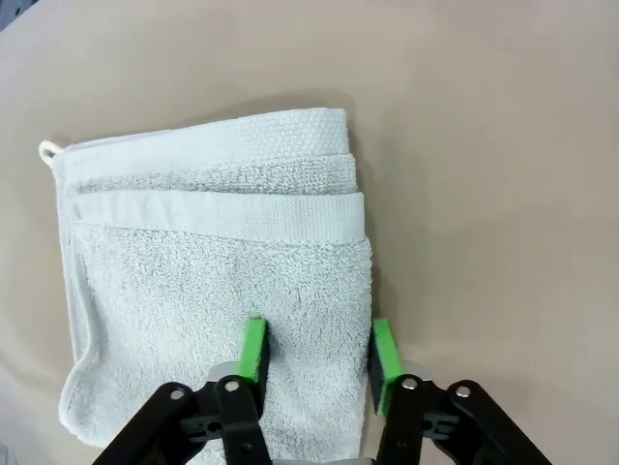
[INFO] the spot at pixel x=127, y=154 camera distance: 14.6 centimetres
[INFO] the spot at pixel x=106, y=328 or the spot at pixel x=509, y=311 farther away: The spot at pixel x=106, y=328
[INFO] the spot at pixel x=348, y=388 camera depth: 13.7 centimetres
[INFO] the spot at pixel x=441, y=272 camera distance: 14.2 centimetres
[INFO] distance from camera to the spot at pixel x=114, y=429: 15.5 centimetres
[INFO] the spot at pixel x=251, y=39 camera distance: 14.0 centimetres
